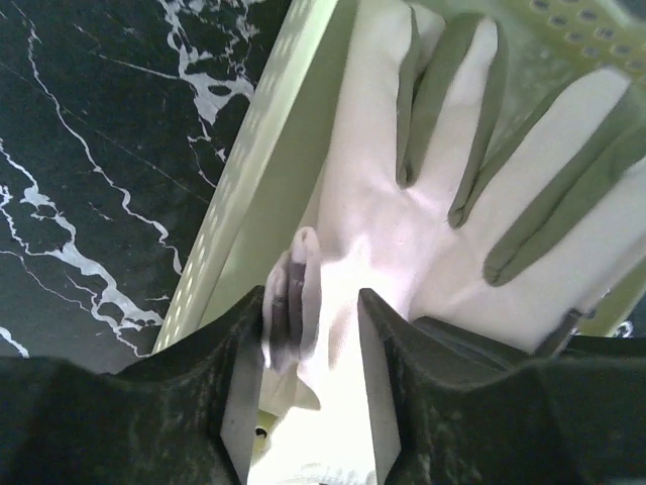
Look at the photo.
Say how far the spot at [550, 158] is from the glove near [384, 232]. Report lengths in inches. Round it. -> 3
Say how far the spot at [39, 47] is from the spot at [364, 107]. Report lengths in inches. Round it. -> 5
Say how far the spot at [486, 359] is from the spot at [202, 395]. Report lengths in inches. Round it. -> 6
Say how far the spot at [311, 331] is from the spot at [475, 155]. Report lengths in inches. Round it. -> 5
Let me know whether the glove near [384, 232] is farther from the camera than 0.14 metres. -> Yep.
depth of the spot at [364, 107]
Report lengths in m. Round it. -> 0.17
